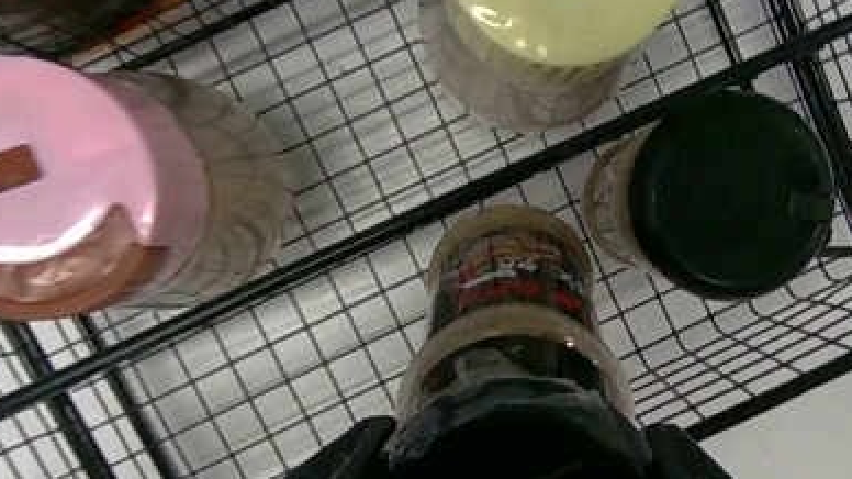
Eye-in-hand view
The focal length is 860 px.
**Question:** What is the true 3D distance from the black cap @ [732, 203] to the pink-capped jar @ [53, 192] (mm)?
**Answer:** About 124 mm.

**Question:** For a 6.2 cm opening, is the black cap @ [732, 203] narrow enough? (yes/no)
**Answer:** Yes.

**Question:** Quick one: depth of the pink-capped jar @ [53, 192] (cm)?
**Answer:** About 15.0 cm.

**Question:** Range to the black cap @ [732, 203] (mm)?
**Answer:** About 167 mm.

